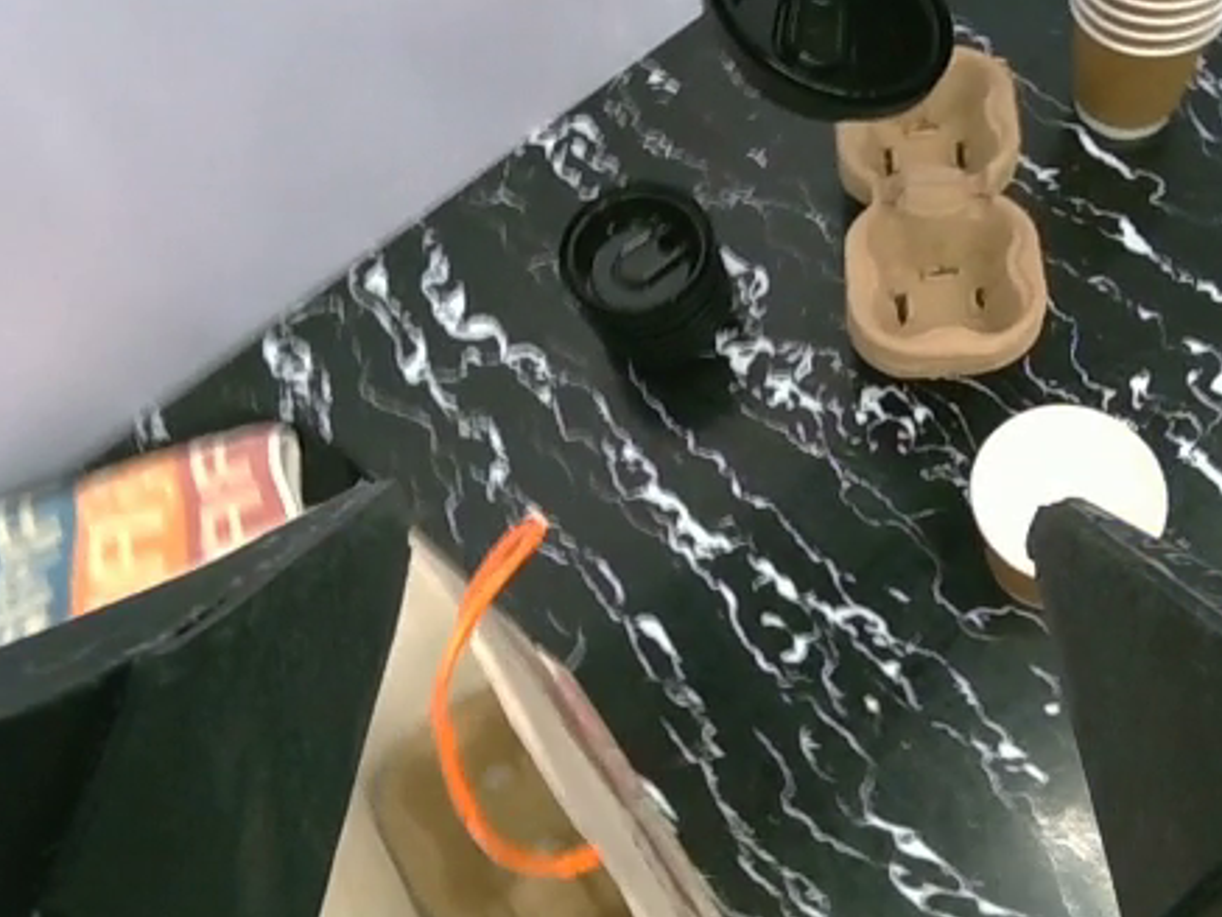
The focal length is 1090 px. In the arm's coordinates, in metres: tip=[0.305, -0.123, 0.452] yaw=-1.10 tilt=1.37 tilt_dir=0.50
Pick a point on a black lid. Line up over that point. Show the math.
Black lid: at (840, 40)
Spot straight below the gripper: (856, 852)
Gap right in the picture ≈ 0.017 m
Gap up in the picture ≈ 0.240 m
Picture right, in the arm's axes = (cos(yaw), sin(yaw)) = (cos(-1.10), sin(-1.10)) = (0.454, -0.891)
Picture up, in the arm's axes = (-sin(yaw), cos(yaw)) = (0.891, 0.454)
Move = gap right × picture right + gap up × picture up = 0.017 × (0.454, -0.891) + 0.240 × (0.891, 0.454) = (0.222, 0.094) m
Goal = tip + move = (0.305, -0.123) + (0.222, 0.094) = (0.527, -0.029) m
Length of the move = √(0.222² + 0.094²) = 0.241 m
Lined up to begin with (within 0.02 m)? 0.241 ≥ 0.02, so no
